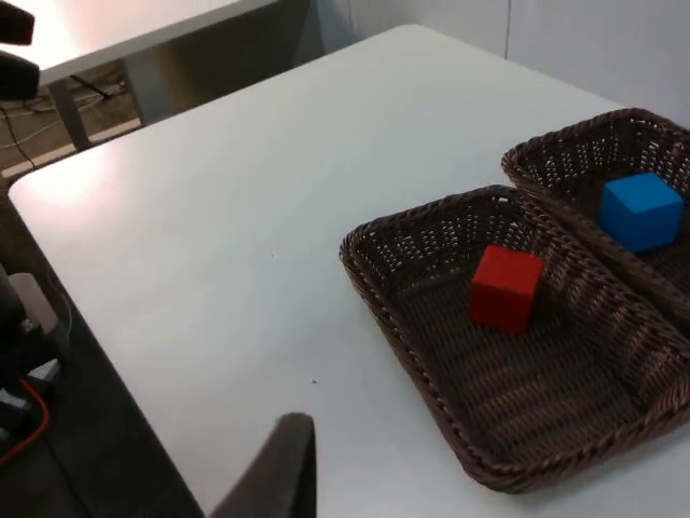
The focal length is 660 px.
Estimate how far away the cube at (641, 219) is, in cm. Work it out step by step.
Actual size ≈ 7.3 cm
Edges: (641, 174), (641, 251)
Apparent size = 251 - 174 = 77 px
Depth = focal length * actual size / apparent size = 660 * 7.3 / 77 = 62.6 cm
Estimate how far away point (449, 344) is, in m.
0.566
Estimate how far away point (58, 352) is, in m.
1.607
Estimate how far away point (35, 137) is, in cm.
252.2
